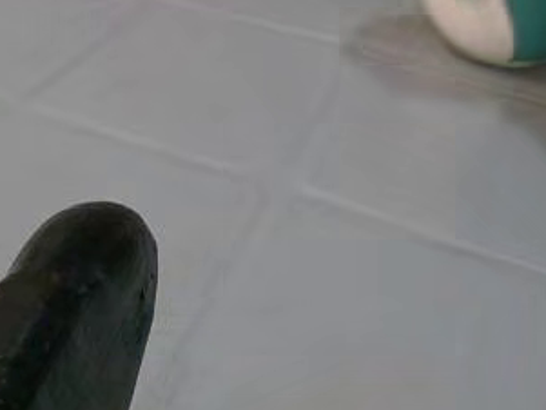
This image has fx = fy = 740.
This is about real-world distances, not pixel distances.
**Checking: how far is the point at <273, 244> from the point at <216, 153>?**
The straight-line distance between the point at <273, 244> and the point at <216, 153> is 4.9 cm.

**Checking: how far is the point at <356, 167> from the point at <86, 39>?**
The straight-line distance between the point at <356, 167> and the point at <86, 39> is 14.0 cm.

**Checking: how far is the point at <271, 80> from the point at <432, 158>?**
The straight-line distance between the point at <271, 80> and the point at <432, 158> is 7.5 cm.

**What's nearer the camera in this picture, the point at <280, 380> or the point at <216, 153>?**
Of the point at <280, 380> and the point at <216, 153>, the lower depth value goes to the point at <280, 380>.

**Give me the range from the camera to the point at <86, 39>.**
Along the camera's viewing axis, the point at <86, 39> is 31.1 cm out.

